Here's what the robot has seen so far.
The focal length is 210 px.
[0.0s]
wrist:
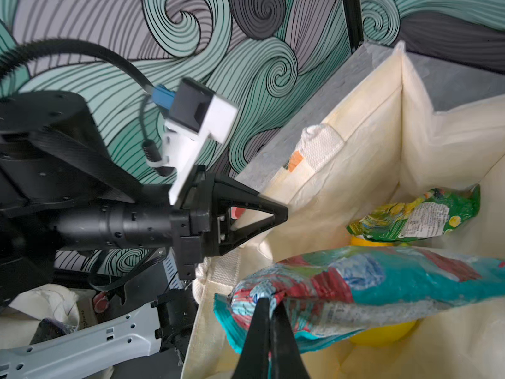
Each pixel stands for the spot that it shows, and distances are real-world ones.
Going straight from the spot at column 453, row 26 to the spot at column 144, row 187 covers 65.0 cm.
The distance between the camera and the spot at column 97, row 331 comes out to 34.5 cm.
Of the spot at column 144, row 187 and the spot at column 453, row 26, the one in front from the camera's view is the spot at column 144, row 187.
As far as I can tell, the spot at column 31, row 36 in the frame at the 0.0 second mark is 35.6 cm from the camera.
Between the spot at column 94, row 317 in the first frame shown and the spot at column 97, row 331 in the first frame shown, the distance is 42.8 cm.
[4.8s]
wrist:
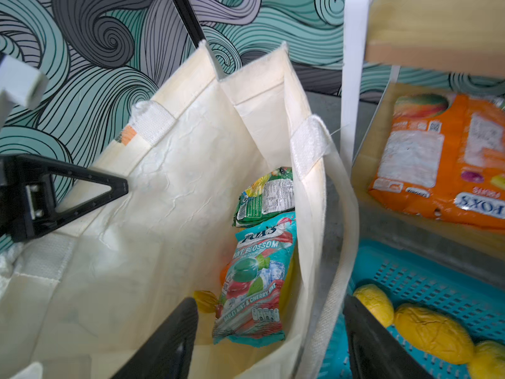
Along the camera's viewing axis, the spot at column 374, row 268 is 29.5 cm out.
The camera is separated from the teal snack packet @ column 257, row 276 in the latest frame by 27.0 cm.
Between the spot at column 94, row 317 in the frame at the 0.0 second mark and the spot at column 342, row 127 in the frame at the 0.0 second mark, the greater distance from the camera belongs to the spot at column 94, row 317 in the frame at the 0.0 second mark.
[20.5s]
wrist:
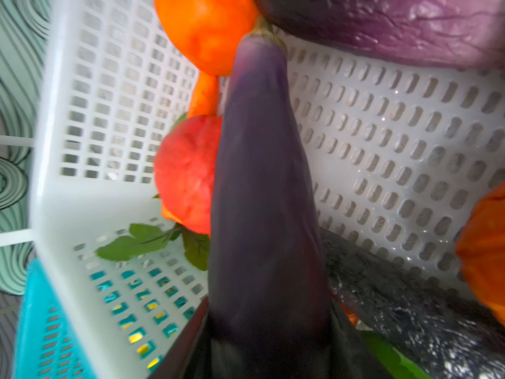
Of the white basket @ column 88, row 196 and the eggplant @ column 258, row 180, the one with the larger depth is the white basket.
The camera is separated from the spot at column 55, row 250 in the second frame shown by 21.4 cm.
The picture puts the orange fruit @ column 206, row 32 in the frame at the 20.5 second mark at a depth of 13.1 cm.
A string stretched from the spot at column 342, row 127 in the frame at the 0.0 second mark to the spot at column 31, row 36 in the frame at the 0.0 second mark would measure 48.6 cm.
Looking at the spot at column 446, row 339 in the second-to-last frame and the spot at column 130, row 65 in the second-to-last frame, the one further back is the spot at column 130, row 65 in the second-to-last frame.
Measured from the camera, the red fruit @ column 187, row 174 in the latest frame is 11.3 cm away.
